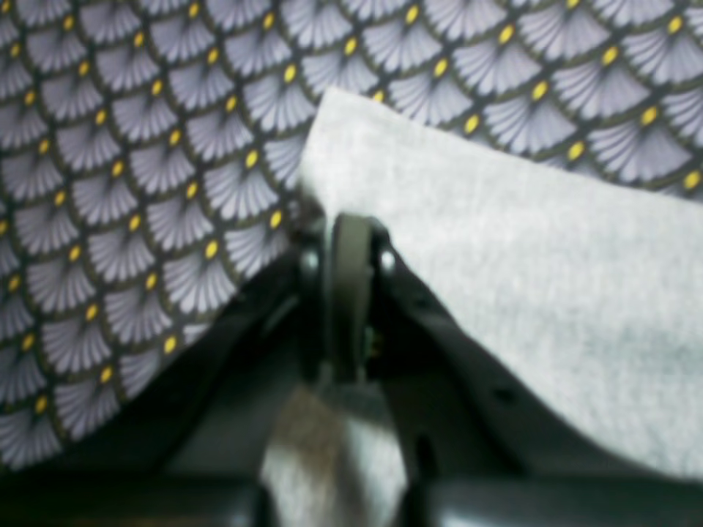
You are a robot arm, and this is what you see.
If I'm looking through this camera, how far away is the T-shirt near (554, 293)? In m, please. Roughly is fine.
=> 0.14
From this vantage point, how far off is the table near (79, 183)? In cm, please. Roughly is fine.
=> 17
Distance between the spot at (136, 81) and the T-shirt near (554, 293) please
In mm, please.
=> 197
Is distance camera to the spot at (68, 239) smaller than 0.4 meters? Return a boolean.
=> true
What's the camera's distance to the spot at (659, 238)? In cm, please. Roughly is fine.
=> 14
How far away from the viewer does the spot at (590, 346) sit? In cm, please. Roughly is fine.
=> 14
